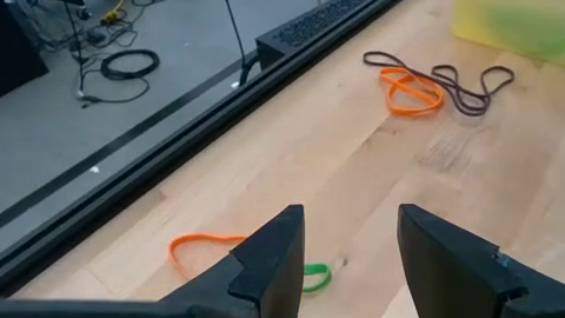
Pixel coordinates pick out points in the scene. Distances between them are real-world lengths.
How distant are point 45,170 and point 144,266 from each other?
5.230ft

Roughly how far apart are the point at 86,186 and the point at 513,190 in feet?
5.111

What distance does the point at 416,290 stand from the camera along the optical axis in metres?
0.089

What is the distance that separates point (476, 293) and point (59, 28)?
289.3 centimetres

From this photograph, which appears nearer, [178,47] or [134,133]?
[134,133]

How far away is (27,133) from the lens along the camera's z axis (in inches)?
70.97

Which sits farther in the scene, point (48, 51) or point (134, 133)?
point (48, 51)

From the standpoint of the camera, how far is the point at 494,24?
404mm

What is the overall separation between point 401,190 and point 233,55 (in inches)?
74.96

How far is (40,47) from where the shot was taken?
2213mm

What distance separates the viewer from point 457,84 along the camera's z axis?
377 mm

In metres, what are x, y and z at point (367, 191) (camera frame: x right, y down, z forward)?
(0.069, 0.026, 0.302)

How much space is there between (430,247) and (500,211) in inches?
9.32

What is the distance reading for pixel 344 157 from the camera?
33.0 cm

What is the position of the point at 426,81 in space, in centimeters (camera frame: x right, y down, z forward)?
(15.0, -8.0, 38.5)

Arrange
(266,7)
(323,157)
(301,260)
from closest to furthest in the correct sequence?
(301,260) → (323,157) → (266,7)

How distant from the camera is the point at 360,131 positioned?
35.0 centimetres

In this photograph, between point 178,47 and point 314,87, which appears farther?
point 178,47

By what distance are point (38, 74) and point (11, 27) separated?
25.6 cm

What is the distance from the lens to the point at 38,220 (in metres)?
1.445

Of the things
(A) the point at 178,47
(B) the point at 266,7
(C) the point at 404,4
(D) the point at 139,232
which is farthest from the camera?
(B) the point at 266,7

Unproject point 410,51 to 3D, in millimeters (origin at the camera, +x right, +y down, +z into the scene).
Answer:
(149, -125, 432)

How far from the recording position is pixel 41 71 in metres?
2.150
